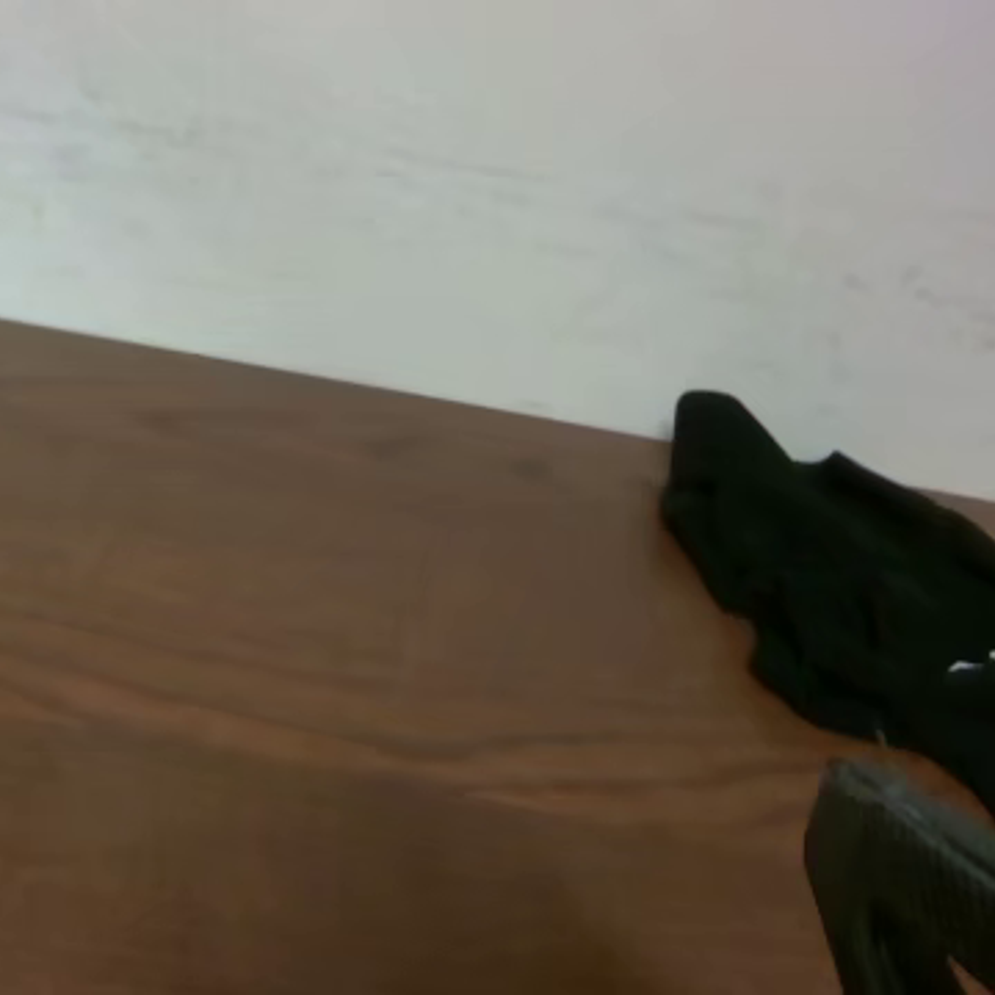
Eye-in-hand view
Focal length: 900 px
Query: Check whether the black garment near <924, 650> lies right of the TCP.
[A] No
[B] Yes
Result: B
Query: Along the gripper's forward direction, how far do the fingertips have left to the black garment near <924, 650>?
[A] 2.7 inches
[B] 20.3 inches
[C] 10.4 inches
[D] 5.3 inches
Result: C
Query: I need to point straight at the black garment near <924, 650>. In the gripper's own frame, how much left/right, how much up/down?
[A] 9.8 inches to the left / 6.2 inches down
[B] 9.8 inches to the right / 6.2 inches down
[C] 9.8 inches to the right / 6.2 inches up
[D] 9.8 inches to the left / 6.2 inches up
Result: B
